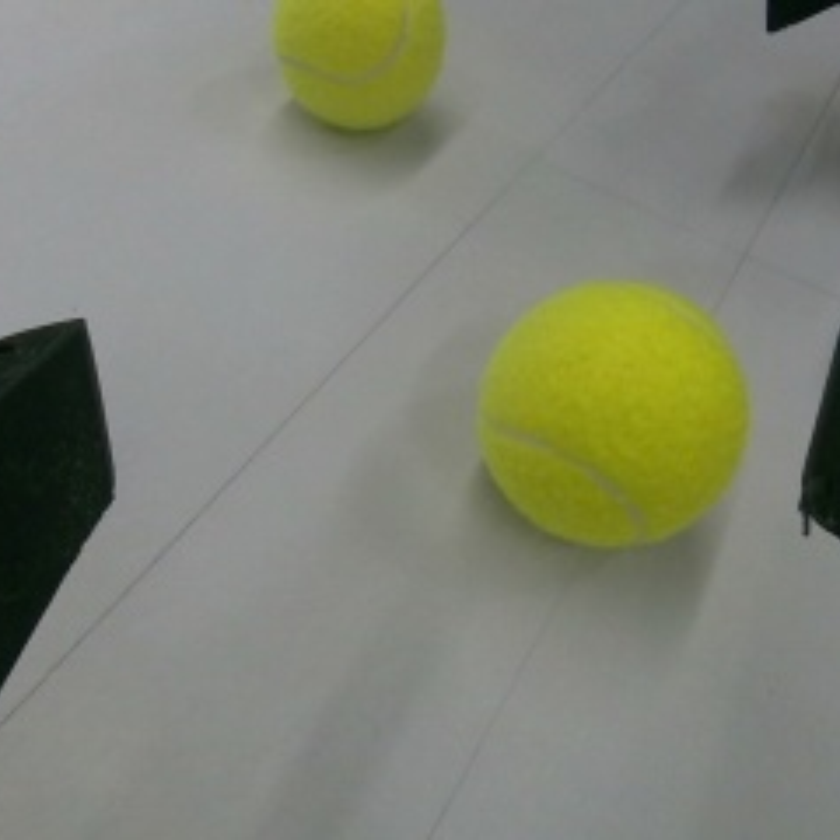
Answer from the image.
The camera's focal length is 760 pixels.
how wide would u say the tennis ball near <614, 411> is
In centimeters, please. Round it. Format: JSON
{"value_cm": 6}
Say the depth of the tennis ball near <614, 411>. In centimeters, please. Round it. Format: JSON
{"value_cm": 17}
